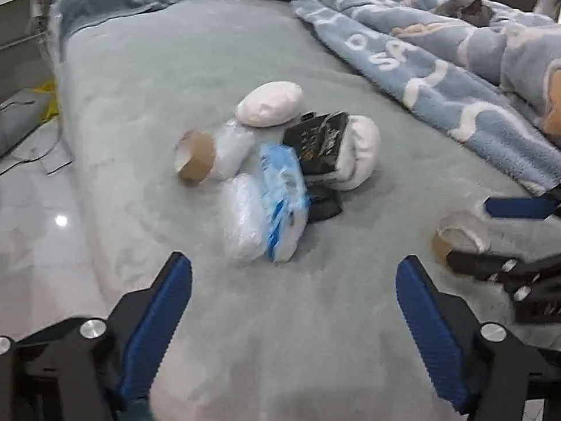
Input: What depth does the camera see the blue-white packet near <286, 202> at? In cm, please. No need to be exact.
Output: 22
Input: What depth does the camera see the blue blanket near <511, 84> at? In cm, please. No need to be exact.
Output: 36
